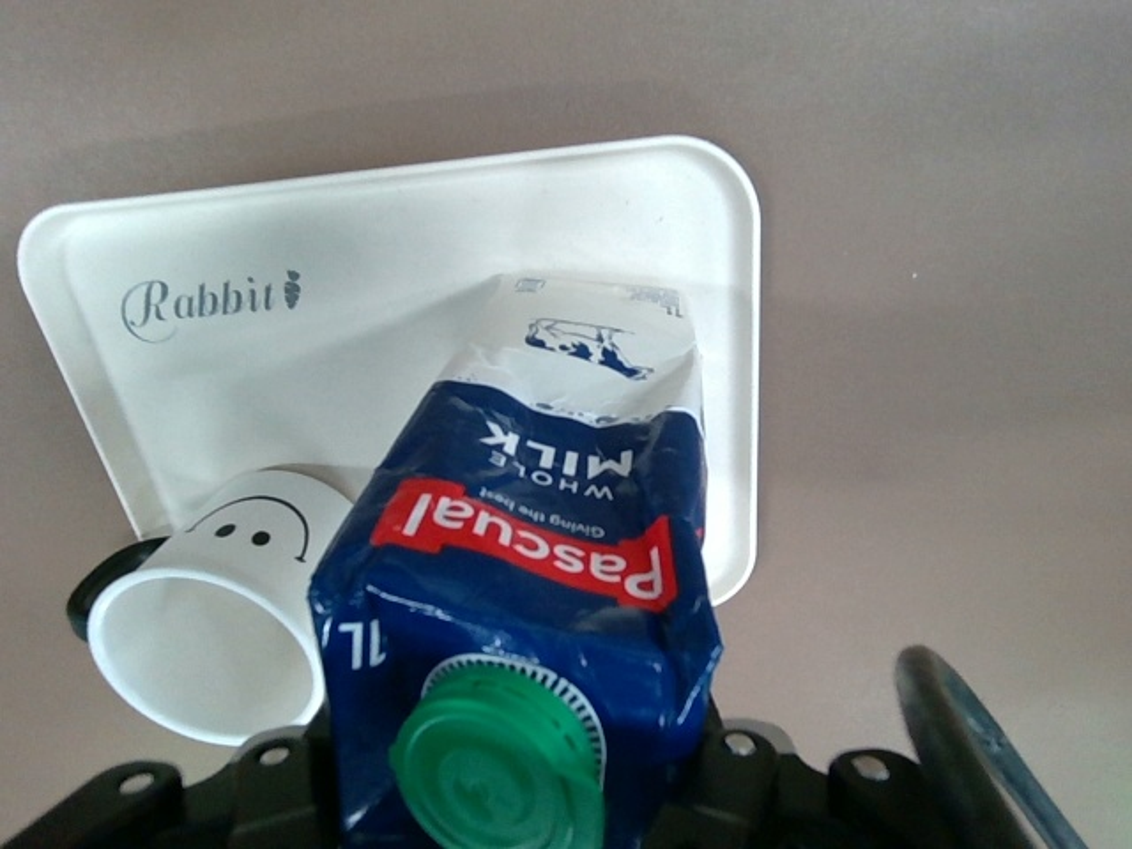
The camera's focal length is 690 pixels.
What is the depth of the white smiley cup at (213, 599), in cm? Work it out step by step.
Actual span ≈ 11.2 cm
Edges: (194, 738), (230, 481)
Apparent span = √((230 - 194)² + (738 - 481)²) = 260 px
Distance from the camera = focal length · actual span / apparent span = 690 · 11.2 / 260 = 29.7 cm
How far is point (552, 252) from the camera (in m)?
0.27
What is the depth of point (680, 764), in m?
0.11
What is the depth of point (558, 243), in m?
0.27
